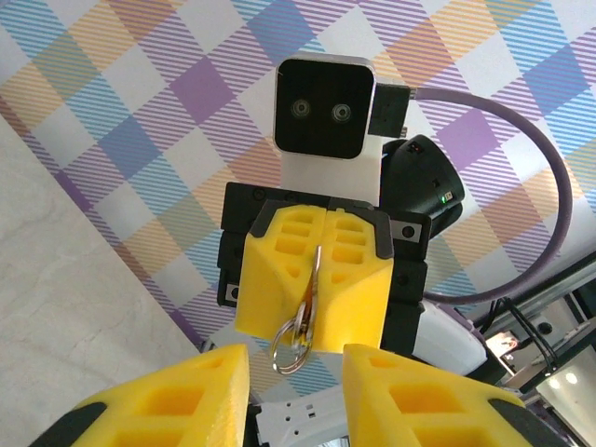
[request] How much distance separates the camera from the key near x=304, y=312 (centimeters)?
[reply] Roughly 10.0 centimeters
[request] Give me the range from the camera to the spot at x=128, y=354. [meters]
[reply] Roughly 0.541 meters
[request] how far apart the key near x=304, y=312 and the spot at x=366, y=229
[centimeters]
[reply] Roughly 5.0 centimeters
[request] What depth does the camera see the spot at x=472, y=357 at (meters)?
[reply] Roughly 0.396 meters
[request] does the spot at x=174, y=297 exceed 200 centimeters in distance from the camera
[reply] No
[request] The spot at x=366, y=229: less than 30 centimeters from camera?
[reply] Yes
